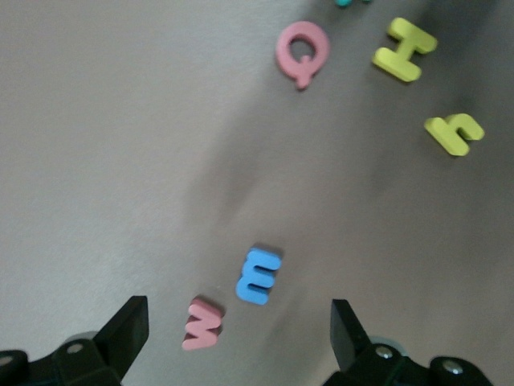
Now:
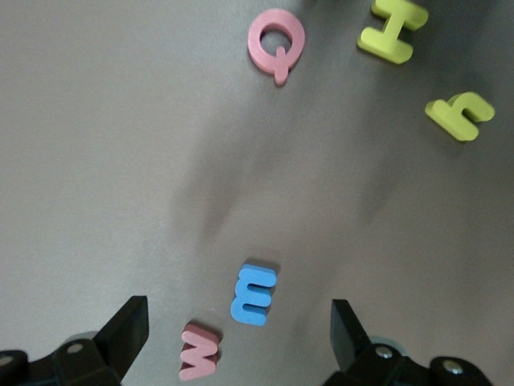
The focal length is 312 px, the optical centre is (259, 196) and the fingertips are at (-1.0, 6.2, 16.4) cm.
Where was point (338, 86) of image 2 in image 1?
[352, 95]
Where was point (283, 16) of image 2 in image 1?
[312, 29]
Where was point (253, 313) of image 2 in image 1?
[256, 293]
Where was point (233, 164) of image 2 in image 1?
[250, 156]
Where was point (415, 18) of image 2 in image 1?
[425, 44]
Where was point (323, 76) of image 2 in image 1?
[339, 85]
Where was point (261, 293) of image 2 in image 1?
[265, 274]
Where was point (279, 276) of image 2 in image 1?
[283, 260]
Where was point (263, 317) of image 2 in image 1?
[265, 296]
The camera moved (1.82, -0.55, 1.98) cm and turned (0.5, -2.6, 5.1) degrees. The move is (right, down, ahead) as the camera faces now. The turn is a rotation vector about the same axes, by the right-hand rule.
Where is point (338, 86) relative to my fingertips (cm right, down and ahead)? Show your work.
Same point in image 1: (352, 95)
Lens distortion: small
Without the rotation = (352, 95) rotated by (-0.5, 2.6, -5.1) degrees = (358, 88)
Shift in x = 358 - 338 = 20 px
Pixels from centre = 358 - 259 = 99 px
Depth = (focal length * move right - pixels from centre * move ahead) / shift = (312 * 1.82 - 99 * 1.98) / 20 = (567.84 - 196.02) / 20 = 371.82 / 20 = 18.6 cm
Right of the camera = (x - centre x) * depth / focal length = (338 - 259) * 18.6 / 312 = 4.7 cm
Down from the camera = (y - centre y) * depth / focal length = (86 - 196) * 18.6 / 312 = -6.6 cm
From the fingertips = (right, down, depth) - fingertips = (4.7, -6.6, 18.6) - (-1.0, 6.2, 16.4) = (5.7, -12.8, 2.2) cm
Would the fingertips close on that exact spot? no
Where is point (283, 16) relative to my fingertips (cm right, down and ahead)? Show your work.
Same point in image 1: (312, 29)
Lens distortion: small
Without the rotation = (312, 29) rotated by (-0.5, 2.6, -5.1) degrees = (311, 27)
Shift in x = 311 - 283 = 28 px
Pixels from centre = 311 - 259 = 52 px
Depth = (focal length * move right - pixels from centre * move ahead) / shift = (312 * 1.82 - 52 * 1.98) / 28 = (567.84 - 102.96) / 28 = 464.88 / 28 = 16.6 cm
Right of the camera = (x - centre x) * depth / focal length = (283 - 259) * 16.6 / 312 = 1.3 cm
Down from the camera = (y - centre y) * depth / focal length = (16 - 196) * 16.6 / 312 = -9.6 cm
From the fingertips = (right, down, depth) - fingertips = (1.3, -9.6, 16.6) - (-1.0, 6.2, 16.4) = (2.3, -15.8, 0.2) cm
Would the fingertips close on that exact spot? no
